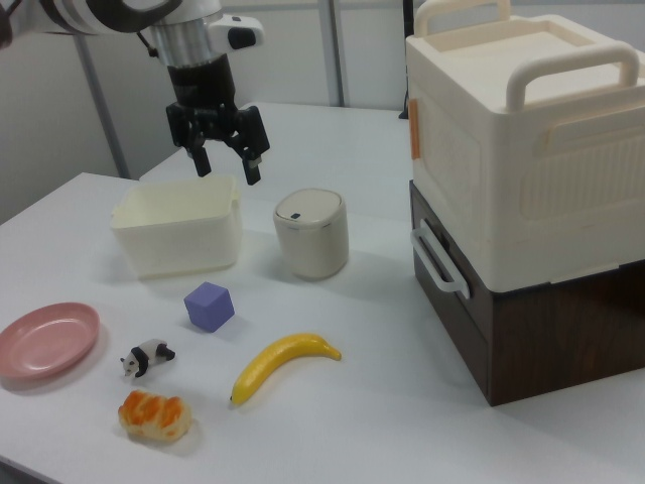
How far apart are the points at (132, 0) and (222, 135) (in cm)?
20.5
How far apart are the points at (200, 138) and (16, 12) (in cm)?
25.8
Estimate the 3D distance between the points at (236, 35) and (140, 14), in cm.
12.6
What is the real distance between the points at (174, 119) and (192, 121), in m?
0.043
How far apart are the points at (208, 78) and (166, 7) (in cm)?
10.0
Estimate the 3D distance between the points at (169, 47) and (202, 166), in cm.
18.9
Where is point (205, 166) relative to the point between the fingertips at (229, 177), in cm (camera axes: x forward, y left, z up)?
1.8, 3.7, 1.7
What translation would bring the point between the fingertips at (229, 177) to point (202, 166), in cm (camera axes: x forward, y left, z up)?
1.3, 4.0, 1.7
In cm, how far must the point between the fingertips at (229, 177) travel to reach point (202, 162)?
4.7
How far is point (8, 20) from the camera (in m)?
0.645
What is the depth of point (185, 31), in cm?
69.8
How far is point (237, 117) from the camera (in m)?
0.765
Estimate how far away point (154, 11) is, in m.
0.642
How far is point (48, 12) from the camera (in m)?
0.658
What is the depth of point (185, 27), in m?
0.695
